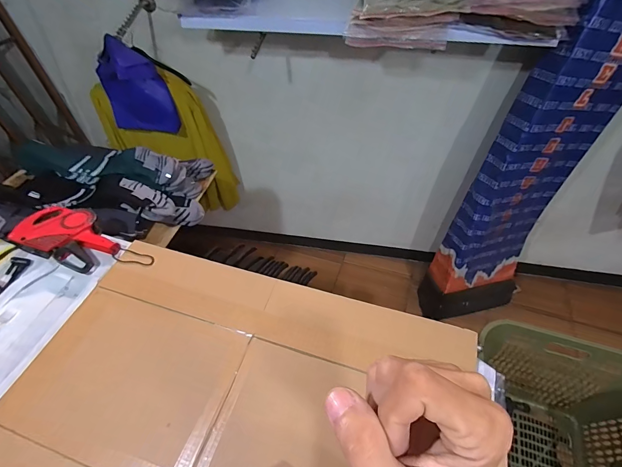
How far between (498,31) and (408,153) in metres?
0.688

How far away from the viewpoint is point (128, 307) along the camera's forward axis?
640 millimetres

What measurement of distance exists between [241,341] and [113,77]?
117.0 cm

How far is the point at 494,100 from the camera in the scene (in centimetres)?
128.9

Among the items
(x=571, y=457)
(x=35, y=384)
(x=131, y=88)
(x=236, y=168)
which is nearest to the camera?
(x=35, y=384)

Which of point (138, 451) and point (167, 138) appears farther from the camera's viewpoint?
point (167, 138)

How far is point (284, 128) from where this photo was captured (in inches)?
64.50

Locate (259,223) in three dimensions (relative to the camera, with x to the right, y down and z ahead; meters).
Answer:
(-0.315, -0.062, 2.017)

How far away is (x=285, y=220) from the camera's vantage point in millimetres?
1977

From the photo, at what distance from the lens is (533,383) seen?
0.868 m

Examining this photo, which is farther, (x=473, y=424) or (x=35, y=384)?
(x=35, y=384)

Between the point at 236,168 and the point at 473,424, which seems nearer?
the point at 473,424

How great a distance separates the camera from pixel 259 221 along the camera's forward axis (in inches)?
78.92

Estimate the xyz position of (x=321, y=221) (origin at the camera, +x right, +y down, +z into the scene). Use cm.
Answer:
(6.9, -6.9, 192.3)

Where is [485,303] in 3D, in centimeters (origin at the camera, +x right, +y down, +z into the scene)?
(87.5, 34.9, 158.8)

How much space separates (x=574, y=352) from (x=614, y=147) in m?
1.043

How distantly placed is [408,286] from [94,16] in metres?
1.983

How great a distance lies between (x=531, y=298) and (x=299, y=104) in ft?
5.303

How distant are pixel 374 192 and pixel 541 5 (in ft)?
3.255

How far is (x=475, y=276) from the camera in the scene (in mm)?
1505

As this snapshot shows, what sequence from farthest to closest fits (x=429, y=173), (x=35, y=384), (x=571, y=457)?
(x=429, y=173), (x=571, y=457), (x=35, y=384)

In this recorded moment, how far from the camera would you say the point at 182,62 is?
149.3 cm

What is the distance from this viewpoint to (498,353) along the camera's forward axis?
82.3 cm
